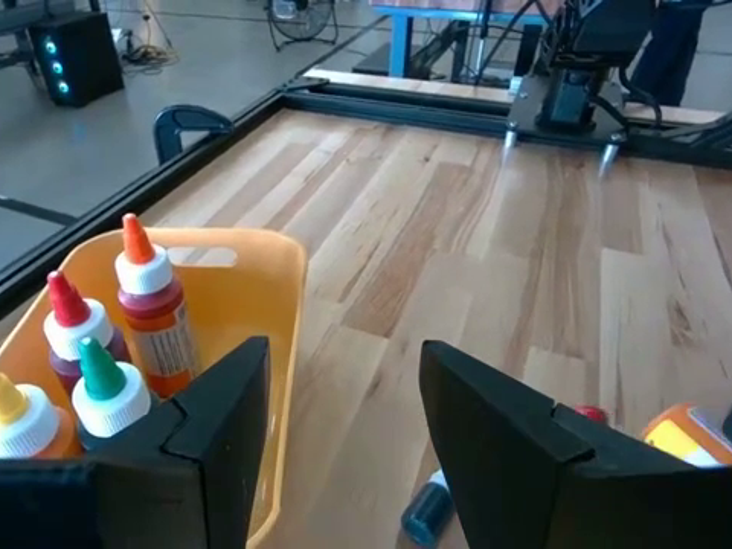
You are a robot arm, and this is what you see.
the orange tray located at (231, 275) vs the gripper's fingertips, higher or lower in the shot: higher
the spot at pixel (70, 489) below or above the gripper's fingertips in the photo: below
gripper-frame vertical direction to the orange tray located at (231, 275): down
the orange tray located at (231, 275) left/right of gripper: left
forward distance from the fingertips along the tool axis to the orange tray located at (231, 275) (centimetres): 21.4
